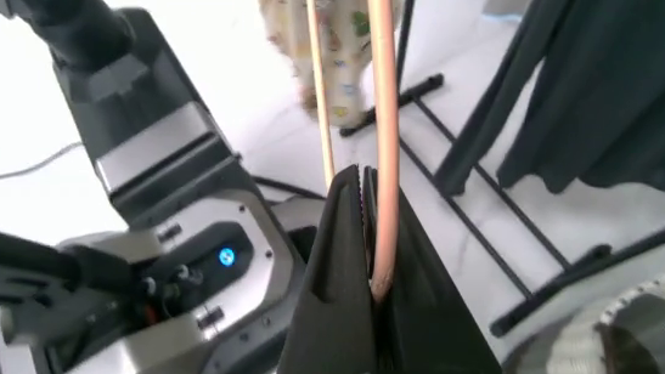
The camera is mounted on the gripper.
Tell me the distance from the viewpoint to the point at 561,292.
[A] 1001 millimetres
[B] 517 millimetres

A

Find the distance between the point at 444,207 and the camera.
[A] 1163 millimetres
[B] 4953 millimetres
[C] 563 millimetres
[D] 2400 millimetres

A

When you look at this photo, can you tell me which of the two, the point at 146,210 or the point at 66,181, is positioned farther away from the camera that took it?
[A] the point at 66,181
[B] the point at 146,210

A

From the camera, how far is the point at 659,16?
[A] 458 millimetres
[B] 307 millimetres

A

Quick one: the point at 230,10 or the point at 579,261, which is farther out from the camera?
[A] the point at 579,261
[B] the point at 230,10

B

Give me the direct distance from the point at 66,181 to the point at 659,16.
[A] 2189 millimetres
[B] 5317 millimetres
[C] 1404 millimetres
[D] 3411 millimetres

C

